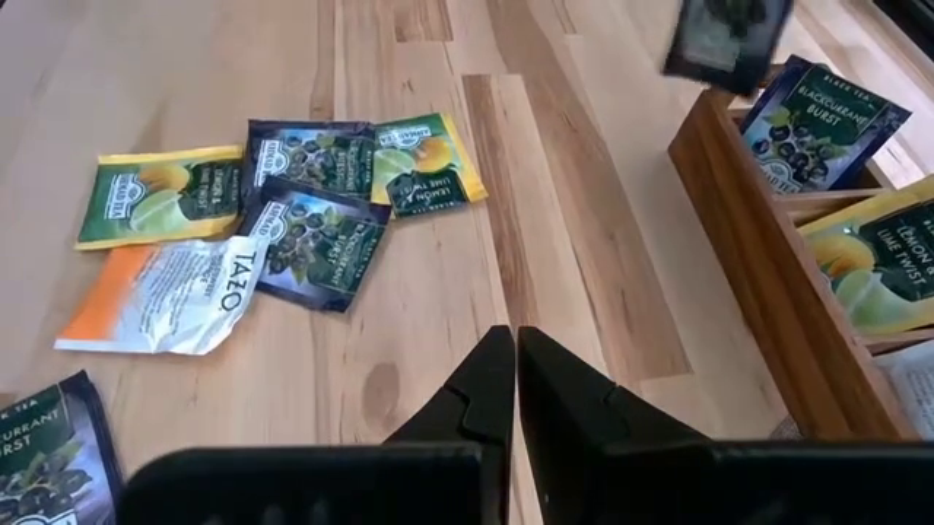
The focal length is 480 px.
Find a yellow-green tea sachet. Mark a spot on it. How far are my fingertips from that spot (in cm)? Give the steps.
Where the fingertips would meet: pixel (521, 345), depth ≈ 10.9 cm
Yellow-green tea sachet: pixel (426, 180), depth ≈ 27.9 cm
Forward = object depth - fingertip depth = 27.9 - 10.9 = 17.0 cm
Right of the fingertips ≈ -3.9 cm
Down from the fingertips ≈ -6.8 cm
Straight-line distance = √(forward² + right² + down²) = √(17.0² + (-3.9)² + (-6.8)²) = 18.7 cm
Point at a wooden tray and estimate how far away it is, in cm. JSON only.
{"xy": [835, 388], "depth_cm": 20.4}
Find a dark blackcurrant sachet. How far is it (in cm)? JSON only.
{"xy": [727, 34], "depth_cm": 23.7}
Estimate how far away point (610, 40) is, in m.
0.375
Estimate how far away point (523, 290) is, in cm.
25.1
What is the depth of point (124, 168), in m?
0.265
